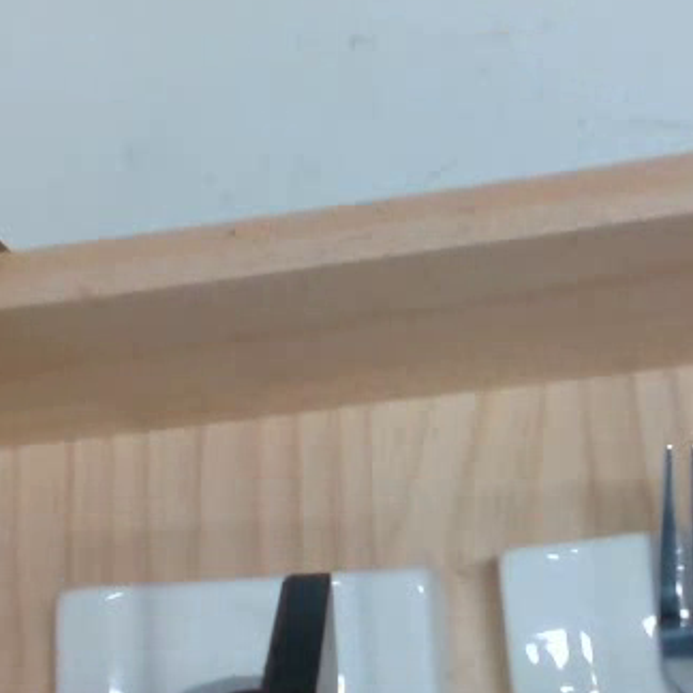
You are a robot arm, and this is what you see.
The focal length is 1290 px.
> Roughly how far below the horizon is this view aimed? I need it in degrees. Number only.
64
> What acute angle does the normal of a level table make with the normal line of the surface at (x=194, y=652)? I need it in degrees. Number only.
8
